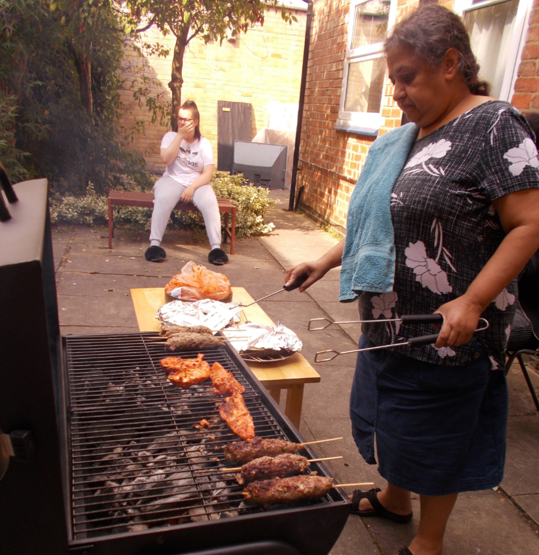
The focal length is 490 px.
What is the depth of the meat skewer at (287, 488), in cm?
141.9
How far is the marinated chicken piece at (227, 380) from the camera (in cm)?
200.2
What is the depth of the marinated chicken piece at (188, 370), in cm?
211.1
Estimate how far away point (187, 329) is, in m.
2.498
